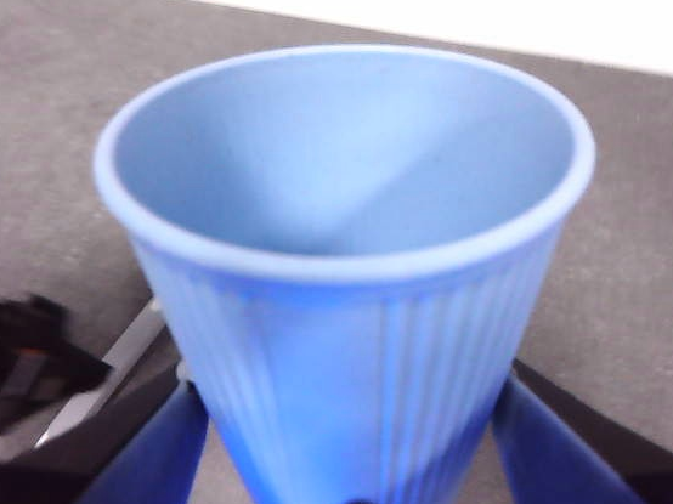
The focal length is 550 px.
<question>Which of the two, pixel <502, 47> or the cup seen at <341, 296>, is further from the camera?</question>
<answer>Pixel <502, 47>.</answer>
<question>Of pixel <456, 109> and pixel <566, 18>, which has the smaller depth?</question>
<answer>Pixel <456, 109>.</answer>
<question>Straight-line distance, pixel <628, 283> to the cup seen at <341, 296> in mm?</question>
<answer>441 millimetres.</answer>
